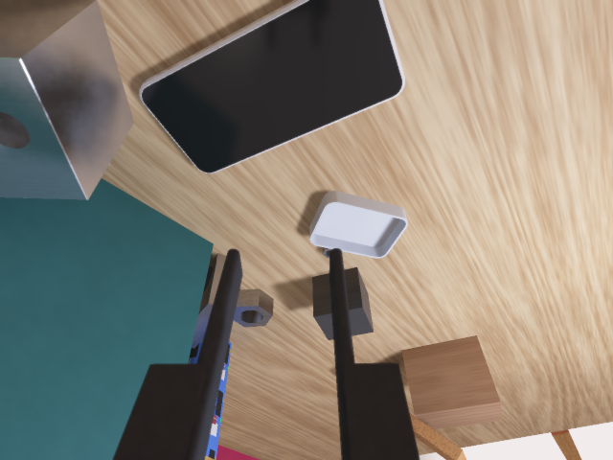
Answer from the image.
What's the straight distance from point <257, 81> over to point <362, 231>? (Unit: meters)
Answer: 0.156 m
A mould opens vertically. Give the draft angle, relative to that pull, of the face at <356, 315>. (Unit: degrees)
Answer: 90°
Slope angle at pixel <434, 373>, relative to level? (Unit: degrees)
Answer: 90°
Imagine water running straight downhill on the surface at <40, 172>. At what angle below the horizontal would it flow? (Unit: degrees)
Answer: 0°
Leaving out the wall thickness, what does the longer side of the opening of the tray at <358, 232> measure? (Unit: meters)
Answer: 0.068 m
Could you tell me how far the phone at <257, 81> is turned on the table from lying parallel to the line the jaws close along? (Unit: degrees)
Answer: 24°
